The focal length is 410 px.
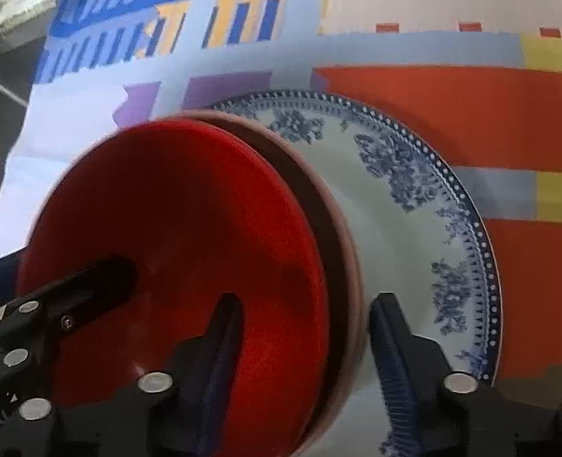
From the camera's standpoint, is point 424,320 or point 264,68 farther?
point 264,68

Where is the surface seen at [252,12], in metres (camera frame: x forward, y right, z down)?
(0.260, -0.021, -0.149)

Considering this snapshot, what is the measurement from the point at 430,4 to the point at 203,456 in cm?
25.1

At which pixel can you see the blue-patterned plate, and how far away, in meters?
(407, 201), 0.167 meters

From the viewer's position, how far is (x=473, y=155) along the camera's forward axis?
18.3cm

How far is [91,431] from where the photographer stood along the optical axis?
69 millimetres

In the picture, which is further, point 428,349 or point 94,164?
point 94,164

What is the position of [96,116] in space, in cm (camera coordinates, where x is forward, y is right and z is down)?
(29.0, -14.4, -8.4)

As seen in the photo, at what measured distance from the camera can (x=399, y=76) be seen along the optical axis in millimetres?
208

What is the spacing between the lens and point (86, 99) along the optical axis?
0.991 feet

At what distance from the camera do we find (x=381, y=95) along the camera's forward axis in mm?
209

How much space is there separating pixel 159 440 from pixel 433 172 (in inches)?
5.62

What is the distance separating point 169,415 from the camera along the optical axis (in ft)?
0.24

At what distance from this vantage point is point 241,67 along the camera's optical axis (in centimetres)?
24.9

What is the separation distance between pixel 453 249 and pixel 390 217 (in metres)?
0.03

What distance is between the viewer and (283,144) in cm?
11.7

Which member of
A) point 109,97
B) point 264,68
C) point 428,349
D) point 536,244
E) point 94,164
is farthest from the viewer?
point 109,97

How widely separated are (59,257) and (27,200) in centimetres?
20.3
